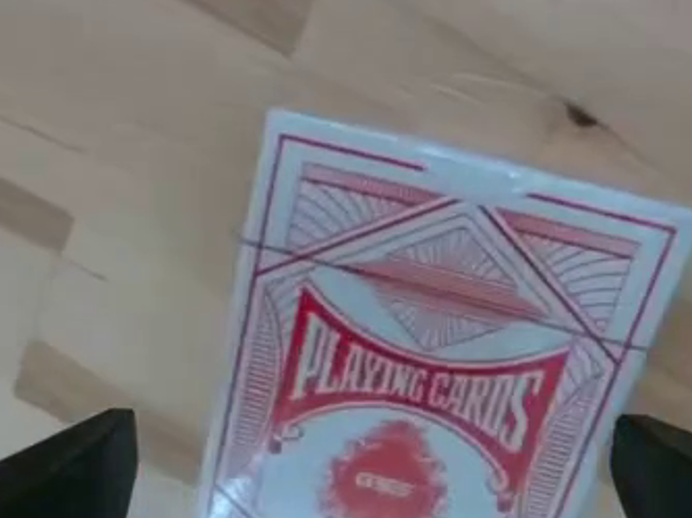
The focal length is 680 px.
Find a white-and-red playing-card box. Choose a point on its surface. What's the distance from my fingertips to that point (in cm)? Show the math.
Where the fingertips would meet: pixel (379, 438), depth ≈ 10.9 cm
White-and-red playing-card box: pixel (460, 278), depth ≈ 10.4 cm
Ahead = object depth - fingertip depth = 10.4 - 10.9 = -0.5 cm
Right of the fingertips ≈ 1.2 cm
Down from the fingertips ≈ -2.5 cm
Distance = √(ahead² + right² + down²) = √((-0.5)² + 1.2² + (-2.5)²) = 2.8 cm
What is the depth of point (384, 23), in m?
0.112
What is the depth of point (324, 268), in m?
0.107
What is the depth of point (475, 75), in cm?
11.3
